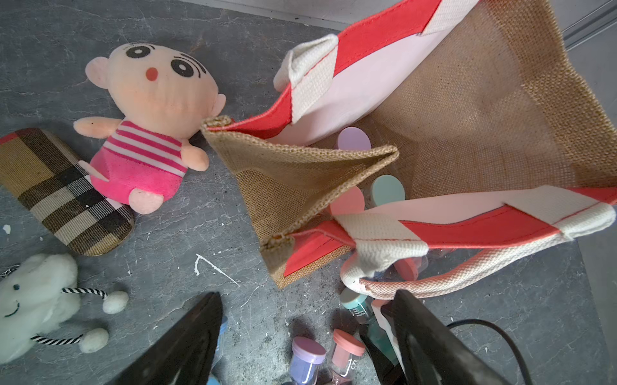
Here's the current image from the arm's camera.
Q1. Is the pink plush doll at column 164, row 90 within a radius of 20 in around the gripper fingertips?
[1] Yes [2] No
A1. 1

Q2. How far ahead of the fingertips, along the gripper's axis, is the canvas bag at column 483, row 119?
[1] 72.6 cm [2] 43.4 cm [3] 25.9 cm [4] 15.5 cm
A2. 4

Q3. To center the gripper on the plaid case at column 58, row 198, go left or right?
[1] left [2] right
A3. 1

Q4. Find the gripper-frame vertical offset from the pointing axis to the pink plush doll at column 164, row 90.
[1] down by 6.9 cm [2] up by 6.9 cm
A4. 2

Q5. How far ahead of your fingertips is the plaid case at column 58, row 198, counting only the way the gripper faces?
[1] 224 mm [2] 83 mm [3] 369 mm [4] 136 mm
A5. 4

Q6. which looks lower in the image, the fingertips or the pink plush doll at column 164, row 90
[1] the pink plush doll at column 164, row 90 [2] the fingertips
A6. 2

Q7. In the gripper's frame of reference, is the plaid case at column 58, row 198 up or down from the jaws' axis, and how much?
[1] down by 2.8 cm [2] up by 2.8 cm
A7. 1

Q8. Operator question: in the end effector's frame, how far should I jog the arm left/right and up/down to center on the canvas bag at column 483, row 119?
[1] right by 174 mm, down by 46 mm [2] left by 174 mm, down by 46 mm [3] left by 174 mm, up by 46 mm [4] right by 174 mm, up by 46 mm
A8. 4

